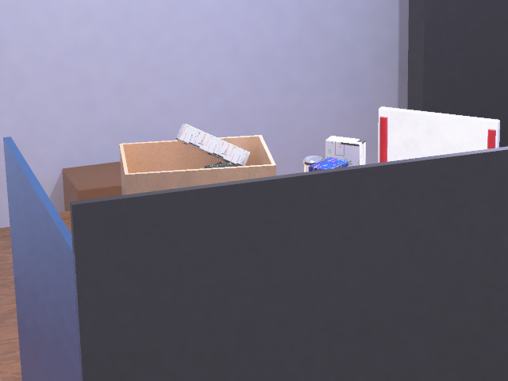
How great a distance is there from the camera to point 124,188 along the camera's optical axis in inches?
155.54

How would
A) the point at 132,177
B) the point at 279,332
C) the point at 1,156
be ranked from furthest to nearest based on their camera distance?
the point at 1,156 > the point at 132,177 > the point at 279,332

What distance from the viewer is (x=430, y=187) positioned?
3.416 meters

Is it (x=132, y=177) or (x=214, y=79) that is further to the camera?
(x=214, y=79)

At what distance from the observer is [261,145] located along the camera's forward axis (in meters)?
4.076

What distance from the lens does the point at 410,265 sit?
136.30 inches

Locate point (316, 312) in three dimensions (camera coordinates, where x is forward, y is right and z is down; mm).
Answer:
(3422, 138, 270)

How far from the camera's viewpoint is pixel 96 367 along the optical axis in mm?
3293

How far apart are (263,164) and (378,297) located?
28.08 inches

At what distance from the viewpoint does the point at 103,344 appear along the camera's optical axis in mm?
3282

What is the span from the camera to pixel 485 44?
6.472 meters

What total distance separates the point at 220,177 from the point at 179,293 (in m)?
0.633

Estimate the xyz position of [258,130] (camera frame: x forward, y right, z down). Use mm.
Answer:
(6884, 19, -267)

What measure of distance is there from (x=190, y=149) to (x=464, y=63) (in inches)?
103.23

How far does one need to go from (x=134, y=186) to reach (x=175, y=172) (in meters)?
0.107

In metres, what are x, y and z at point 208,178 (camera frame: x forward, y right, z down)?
(3.874, -0.115, -0.029)

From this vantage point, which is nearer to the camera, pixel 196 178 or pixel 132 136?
pixel 196 178

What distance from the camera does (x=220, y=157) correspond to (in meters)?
4.044

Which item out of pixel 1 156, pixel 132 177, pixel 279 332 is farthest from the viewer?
pixel 1 156

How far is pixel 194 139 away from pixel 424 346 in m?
0.876

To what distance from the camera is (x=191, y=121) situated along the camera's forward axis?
6.766 meters

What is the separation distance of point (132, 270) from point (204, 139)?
2.768 feet

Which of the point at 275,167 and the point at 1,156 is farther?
the point at 1,156
